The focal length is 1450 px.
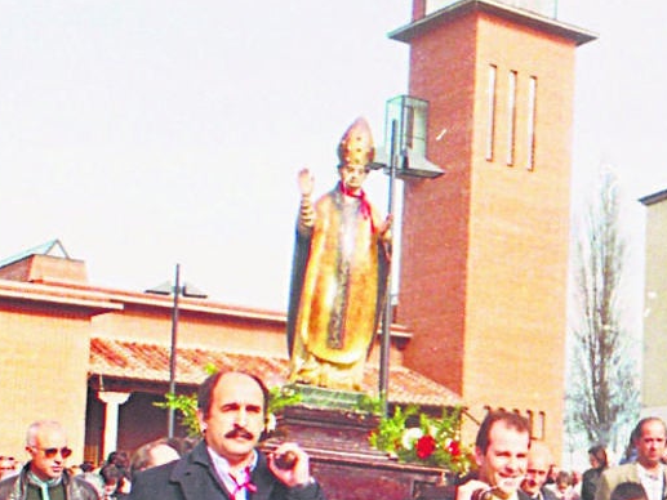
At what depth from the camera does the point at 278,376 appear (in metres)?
39.7

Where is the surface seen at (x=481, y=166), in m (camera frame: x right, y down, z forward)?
(4.18, -2.35, 41.03)

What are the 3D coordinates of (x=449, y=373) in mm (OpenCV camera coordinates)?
(3223, 3430, 40419)

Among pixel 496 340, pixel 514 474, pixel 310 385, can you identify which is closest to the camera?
pixel 514 474

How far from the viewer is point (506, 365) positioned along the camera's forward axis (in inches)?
1606

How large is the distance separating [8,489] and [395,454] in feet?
8.44

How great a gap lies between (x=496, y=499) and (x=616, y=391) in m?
47.4

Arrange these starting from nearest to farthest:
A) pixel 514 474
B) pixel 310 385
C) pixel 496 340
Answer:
pixel 514 474, pixel 310 385, pixel 496 340

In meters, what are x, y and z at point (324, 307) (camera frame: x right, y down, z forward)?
(-0.06, 0.43, 10.90)

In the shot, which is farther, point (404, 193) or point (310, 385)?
point (404, 193)

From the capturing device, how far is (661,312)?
51.4 metres

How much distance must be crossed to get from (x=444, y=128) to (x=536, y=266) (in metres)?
4.75

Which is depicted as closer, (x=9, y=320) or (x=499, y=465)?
(x=499, y=465)

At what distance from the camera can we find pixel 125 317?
39076mm

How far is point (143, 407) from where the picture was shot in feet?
124

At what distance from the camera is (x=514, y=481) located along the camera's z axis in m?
5.33

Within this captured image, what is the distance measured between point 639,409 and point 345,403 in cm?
4370

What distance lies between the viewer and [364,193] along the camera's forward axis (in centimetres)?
1112

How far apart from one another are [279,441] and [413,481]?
12.8 feet

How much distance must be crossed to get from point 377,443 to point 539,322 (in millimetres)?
32614

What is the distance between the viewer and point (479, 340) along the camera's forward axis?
40.4 meters

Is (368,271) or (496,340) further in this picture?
(496,340)

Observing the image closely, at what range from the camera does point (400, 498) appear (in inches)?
324
